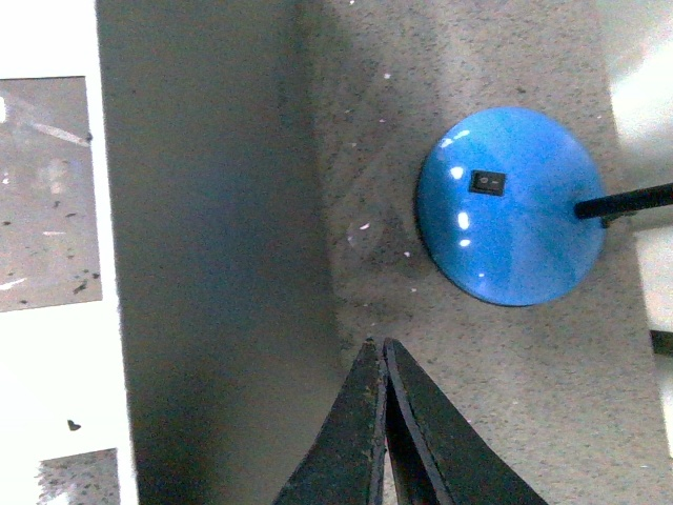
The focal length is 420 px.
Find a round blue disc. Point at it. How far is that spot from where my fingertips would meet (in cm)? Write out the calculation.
Where the fingertips would meet: at (370, 351), depth ≈ 10.0 cm
Round blue disc: at (503, 181), depth ≈ 26.5 cm
Forward = object depth − fingertip depth = 26.5 − 10.0 = 16.5 cm
Right of the fingertips ≈ 9.8 cm
Down from the fingertips ≈ -7.1 cm
Distance = √(forward² + right² + down²) = √(16.5² + 9.8² + (-7.1)²) = 20.5 cm
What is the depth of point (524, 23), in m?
0.324
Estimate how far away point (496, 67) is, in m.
0.315
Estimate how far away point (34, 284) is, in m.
0.241
